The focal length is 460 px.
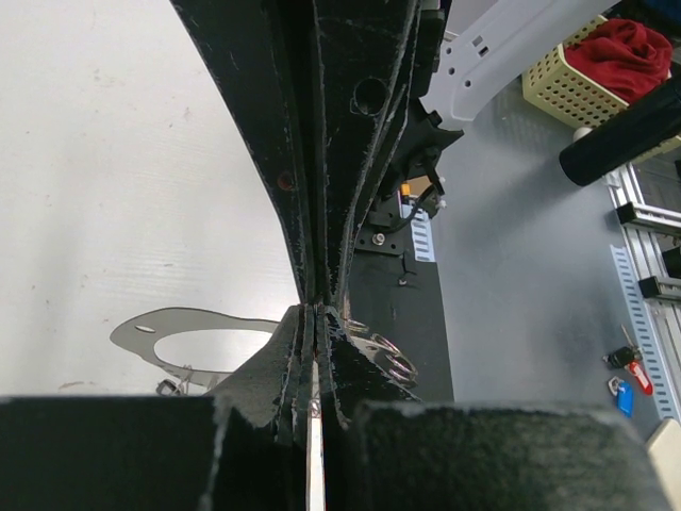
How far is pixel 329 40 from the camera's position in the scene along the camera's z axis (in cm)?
9.7

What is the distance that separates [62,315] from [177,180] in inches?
6.55

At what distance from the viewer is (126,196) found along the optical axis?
42.9 centimetres

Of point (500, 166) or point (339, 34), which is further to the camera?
point (500, 166)

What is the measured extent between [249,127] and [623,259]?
0.762 metres

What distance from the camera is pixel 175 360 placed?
0.392 metres

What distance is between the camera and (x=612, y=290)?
68.8 centimetres

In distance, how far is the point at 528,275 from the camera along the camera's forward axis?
623 millimetres

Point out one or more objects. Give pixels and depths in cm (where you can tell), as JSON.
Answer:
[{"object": "black cylinder", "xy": [646, 116], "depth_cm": 64.1}, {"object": "thin silver strip", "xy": [311, 447]}]

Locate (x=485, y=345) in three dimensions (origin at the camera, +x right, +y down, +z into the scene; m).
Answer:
(0.169, 0.105, 0.547)

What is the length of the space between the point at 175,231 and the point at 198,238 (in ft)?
0.075

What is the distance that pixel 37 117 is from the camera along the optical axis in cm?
42.0

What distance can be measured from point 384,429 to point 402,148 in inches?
17.36

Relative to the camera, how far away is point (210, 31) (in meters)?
0.100

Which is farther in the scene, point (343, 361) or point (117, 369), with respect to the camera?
point (117, 369)

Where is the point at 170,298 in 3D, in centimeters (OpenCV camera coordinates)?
(-15.4, 3.9, 41.1)

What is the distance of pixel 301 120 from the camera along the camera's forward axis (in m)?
0.114

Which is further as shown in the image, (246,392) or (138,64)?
(138,64)
